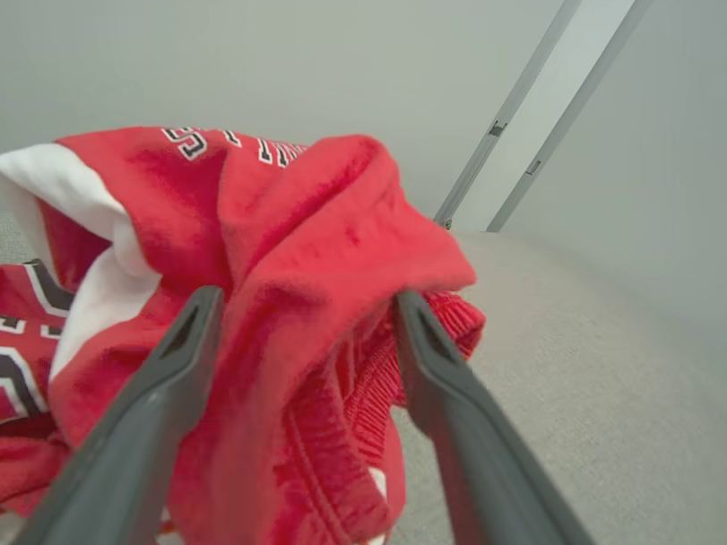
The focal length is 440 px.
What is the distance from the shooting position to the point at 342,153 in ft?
0.45

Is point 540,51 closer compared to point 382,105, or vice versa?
point 382,105

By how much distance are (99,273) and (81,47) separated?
0.51 m

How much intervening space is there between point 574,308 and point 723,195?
1.476ft

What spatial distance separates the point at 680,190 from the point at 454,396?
3.070 feet

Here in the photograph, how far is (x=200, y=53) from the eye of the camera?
1.874 feet

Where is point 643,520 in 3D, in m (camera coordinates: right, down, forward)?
(0.172, 0.154, 0.282)

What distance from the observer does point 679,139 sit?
0.83m

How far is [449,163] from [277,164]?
1.03m

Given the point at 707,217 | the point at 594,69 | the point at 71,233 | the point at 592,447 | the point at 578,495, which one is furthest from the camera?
the point at 594,69

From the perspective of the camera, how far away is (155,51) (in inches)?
20.93

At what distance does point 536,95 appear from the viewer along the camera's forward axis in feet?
3.57

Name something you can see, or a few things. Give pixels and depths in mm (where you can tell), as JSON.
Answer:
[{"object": "red clothing", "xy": [279, 227]}, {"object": "grey seat", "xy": [636, 361], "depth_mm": 476}]

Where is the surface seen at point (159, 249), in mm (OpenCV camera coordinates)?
(-61, -7, 124)

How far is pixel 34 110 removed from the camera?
1.583 feet

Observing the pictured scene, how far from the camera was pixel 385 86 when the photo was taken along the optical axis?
2.698 feet

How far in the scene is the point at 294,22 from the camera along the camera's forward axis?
631 mm

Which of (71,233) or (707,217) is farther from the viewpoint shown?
(707,217)
